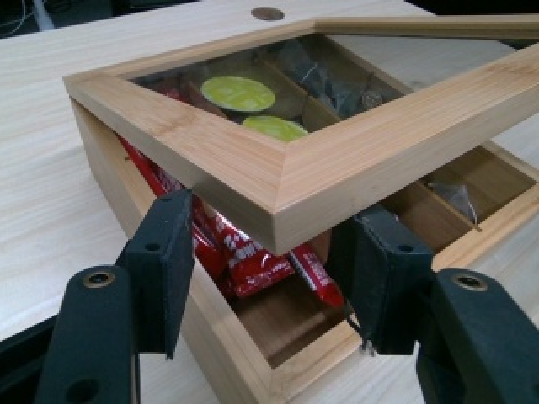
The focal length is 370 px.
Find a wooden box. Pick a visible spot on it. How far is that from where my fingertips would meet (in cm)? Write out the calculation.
Where the fingertips would meet: at (265, 222), depth: about 11.2 cm
Wooden box: at (270, 340), depth: about 21.7 cm
Forward = object depth - fingertip depth = 21.7 - 11.2 = 10.5 cm
Right of the fingertips: about 1.3 cm
Down from the fingertips: about 7.7 cm
Distance = sqrt(forward^2 + right^2 + down^2) = sqrt(10.5^2 + 1.3^2 + 7.7^2) = 13.1 cm
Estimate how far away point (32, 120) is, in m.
0.346
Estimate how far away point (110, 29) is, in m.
0.481
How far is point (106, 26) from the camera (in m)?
0.486
